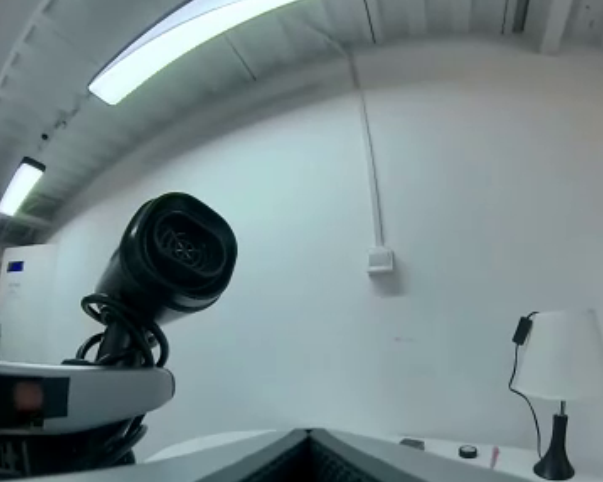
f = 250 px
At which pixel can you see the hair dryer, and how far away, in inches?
164,265, 4.9 inches
